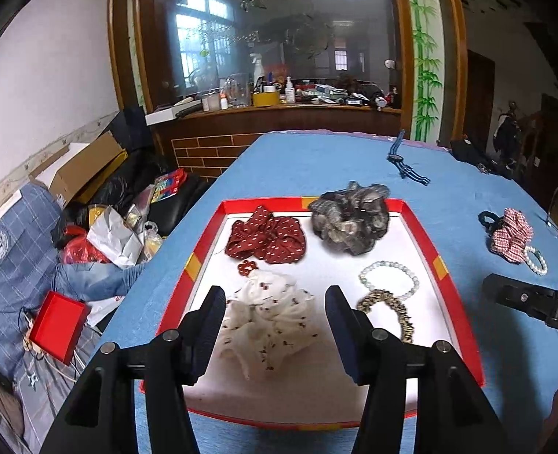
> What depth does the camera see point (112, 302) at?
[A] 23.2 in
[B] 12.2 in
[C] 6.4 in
[A]
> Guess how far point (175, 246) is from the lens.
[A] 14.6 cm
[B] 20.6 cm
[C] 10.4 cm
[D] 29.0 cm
[D]
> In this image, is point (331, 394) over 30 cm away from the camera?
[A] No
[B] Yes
[A]
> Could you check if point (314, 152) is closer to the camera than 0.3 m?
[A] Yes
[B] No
[B]
